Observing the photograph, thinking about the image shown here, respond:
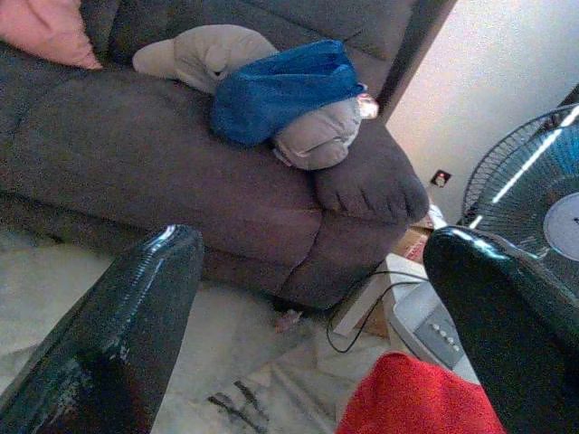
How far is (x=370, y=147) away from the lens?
0.979 meters

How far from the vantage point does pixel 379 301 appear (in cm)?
105.2

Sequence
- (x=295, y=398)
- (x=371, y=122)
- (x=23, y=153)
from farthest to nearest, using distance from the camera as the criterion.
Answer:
(x=371, y=122), (x=295, y=398), (x=23, y=153)

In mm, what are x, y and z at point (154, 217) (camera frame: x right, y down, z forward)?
(-325, 7, 862)

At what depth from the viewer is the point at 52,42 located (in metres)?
0.886

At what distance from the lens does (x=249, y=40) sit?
1026mm

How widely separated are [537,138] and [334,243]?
20.09 inches

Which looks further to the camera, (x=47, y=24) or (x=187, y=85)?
(x=187, y=85)

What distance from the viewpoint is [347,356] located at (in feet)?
3.717

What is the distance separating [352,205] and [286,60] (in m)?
0.402

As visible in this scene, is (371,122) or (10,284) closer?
(10,284)

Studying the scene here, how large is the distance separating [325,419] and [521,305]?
3.355 feet

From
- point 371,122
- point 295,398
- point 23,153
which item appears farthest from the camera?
point 371,122

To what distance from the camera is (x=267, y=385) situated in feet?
3.132

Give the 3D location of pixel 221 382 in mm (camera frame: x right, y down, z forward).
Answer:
(-177, 423, 912)

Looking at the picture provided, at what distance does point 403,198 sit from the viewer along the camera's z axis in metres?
0.882

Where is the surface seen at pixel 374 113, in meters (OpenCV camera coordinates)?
(0.271, -0.330, 1.193)

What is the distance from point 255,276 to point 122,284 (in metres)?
0.981

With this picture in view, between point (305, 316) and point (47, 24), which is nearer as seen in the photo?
point (47, 24)

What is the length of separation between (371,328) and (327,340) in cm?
17.5

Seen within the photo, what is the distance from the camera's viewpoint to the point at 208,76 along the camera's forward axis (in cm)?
104.3

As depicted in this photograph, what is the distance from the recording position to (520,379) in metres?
0.068

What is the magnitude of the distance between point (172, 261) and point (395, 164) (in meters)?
0.919
